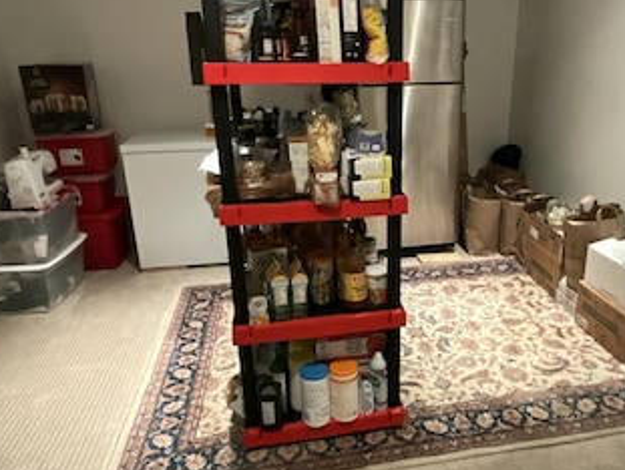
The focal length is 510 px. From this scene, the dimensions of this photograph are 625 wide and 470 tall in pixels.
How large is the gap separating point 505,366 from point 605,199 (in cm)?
138

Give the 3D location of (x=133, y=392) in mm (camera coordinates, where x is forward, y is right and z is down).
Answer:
(2337, -731, 669)

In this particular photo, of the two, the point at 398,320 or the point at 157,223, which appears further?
the point at 157,223

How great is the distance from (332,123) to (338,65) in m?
0.19

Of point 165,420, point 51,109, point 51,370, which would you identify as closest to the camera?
point 165,420

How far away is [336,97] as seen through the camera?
197 cm

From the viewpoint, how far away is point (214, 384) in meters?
2.34

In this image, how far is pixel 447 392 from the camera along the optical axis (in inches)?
83.9

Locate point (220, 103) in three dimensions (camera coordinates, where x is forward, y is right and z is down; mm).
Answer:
(1518, -248, -382)

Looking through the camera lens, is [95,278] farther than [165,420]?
Yes

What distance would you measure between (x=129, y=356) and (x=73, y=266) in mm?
980

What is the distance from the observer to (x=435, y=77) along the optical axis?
3231mm

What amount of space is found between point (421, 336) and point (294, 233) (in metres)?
0.97

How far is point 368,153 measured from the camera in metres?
1.62

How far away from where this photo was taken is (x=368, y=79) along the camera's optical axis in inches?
59.0

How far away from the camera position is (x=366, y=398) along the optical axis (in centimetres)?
193

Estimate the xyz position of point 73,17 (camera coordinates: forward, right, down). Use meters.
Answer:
(3.55, -1.50, -1.42)

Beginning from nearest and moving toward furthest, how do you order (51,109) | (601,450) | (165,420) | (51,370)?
(601,450), (165,420), (51,370), (51,109)

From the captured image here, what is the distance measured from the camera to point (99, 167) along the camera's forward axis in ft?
11.4

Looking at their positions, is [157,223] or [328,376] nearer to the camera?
[328,376]

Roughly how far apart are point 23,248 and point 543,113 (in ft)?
11.1

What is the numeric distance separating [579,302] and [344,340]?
1398mm

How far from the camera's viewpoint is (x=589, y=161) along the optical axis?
9.91 feet
